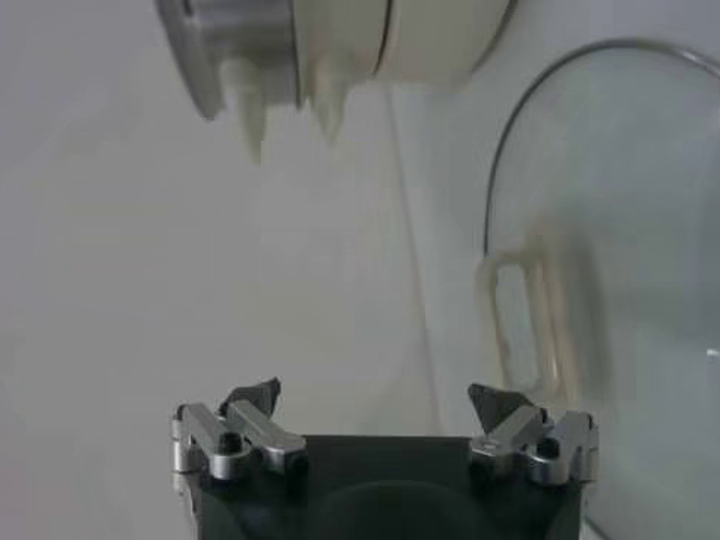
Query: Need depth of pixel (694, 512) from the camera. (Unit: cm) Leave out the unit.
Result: 24.3
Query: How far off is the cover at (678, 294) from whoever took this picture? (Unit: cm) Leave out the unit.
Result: 22.8
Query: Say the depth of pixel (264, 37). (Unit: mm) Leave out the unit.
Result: 290
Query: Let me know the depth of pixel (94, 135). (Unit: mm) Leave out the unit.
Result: 630
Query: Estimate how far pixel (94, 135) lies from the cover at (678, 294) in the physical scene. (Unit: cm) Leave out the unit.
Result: 66.9
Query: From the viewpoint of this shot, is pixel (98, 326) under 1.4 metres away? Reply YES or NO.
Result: YES
